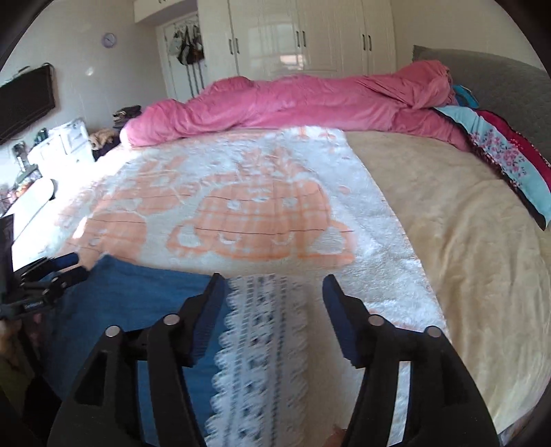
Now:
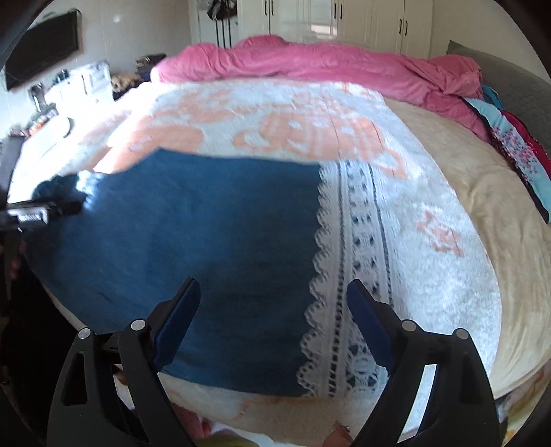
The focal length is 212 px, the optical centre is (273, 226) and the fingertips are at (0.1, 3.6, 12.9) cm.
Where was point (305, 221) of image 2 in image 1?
[207, 365]
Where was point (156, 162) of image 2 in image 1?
[103, 271]
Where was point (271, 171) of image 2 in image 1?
[194, 287]
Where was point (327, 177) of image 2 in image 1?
[235, 304]
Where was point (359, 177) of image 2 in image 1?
[270, 299]
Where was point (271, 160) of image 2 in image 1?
[194, 272]
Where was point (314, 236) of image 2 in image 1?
[211, 381]
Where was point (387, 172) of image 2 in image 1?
[326, 262]
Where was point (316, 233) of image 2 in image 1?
[213, 378]
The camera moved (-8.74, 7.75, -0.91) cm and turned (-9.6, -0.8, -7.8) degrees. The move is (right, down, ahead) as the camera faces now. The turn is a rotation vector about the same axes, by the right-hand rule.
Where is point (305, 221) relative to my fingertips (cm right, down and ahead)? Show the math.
Match in image 1: (207, 365)
Lens distortion: too large to triangulate
Depth ≈ 16.3 cm
Right of the camera = (x - centre x) × depth / focal length = (305 - 273) × 16.3 / 212 = 2.5 cm
Down from the camera = (y - centre y) × depth / focal length = (221 - 226) × 16.3 / 212 = -0.4 cm
From the fingertips = (right, down, depth) - fingertips = (2.5, -0.4, 16.3) - (0.1, 3.6, 12.9) = (2.4, -4.0, 3.4) cm
Would the fingertips close on that exact spot? no
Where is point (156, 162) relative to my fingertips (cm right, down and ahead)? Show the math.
Match in image 1: (103, 271)
Lens distortion: too large to triangulate
Depth ≈ 23.7 cm
Right of the camera ≈ -15.4 cm
Down from the camera ≈ -8.3 cm
From the fingertips = (right, down, depth) - fingertips = (-15.4, -8.3, 23.7) - (0.1, 3.6, 12.9) = (-15.5, -11.9, 10.8) cm
Would the fingertips close on that exact spot? no
